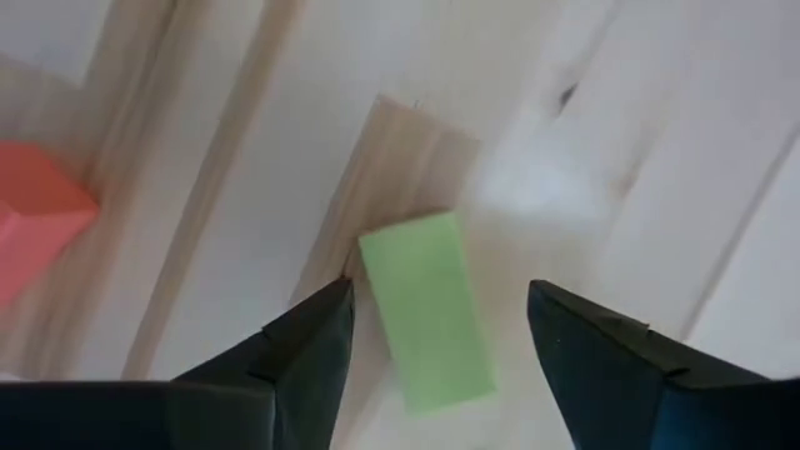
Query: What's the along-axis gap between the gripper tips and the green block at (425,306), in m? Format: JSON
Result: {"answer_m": 0.014}
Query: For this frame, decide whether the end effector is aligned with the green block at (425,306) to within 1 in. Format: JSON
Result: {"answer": true}
